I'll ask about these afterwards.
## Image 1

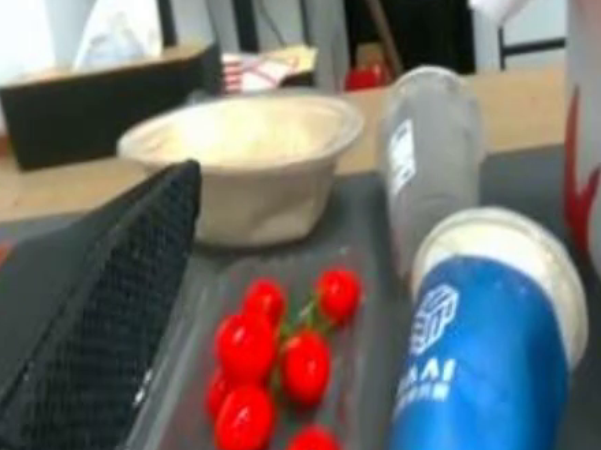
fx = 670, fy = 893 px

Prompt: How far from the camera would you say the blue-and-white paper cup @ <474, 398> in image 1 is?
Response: 268 millimetres

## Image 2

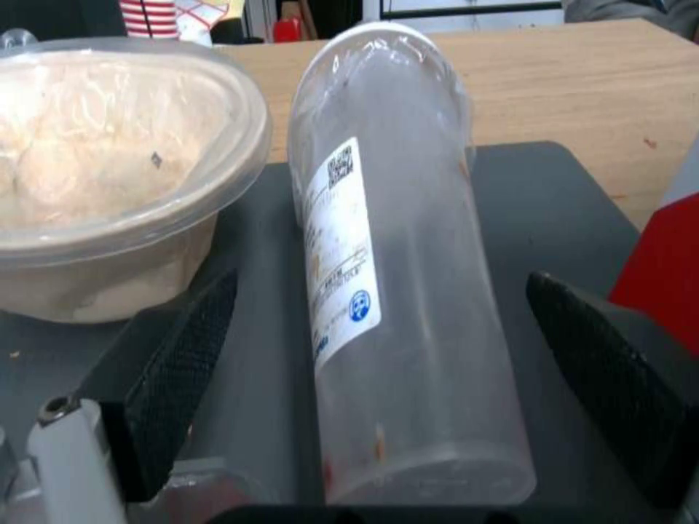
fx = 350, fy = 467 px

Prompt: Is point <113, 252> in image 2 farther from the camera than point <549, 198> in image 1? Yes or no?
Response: no

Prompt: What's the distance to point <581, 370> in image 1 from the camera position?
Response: 356 millimetres

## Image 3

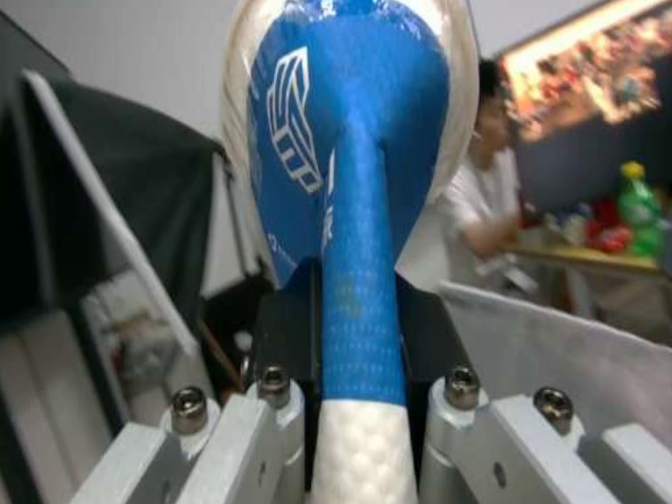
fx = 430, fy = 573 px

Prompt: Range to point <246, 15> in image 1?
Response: 1467 millimetres

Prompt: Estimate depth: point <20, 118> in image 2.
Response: 210 millimetres

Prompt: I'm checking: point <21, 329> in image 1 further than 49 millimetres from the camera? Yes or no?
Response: yes

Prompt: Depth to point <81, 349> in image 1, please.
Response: 87 millimetres

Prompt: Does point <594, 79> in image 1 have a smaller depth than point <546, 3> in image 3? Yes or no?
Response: yes

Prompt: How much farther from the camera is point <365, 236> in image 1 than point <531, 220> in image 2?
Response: 317 millimetres

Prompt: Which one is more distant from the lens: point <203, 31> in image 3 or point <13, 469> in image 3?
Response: point <203, 31> in image 3

